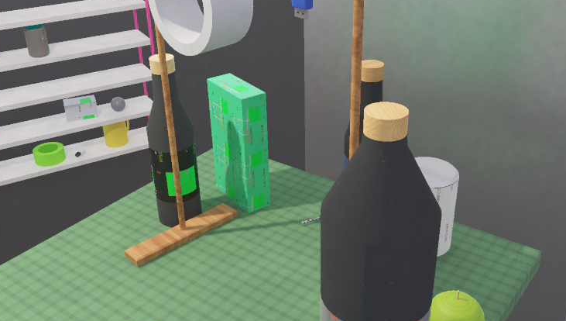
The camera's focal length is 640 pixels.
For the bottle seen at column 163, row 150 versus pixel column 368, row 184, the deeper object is the bottle seen at column 163, row 150.
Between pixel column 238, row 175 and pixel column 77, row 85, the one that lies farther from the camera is pixel column 77, row 85.
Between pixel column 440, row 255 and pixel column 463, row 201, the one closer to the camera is pixel column 440, row 255.
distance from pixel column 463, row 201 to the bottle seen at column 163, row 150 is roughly 59 centimetres
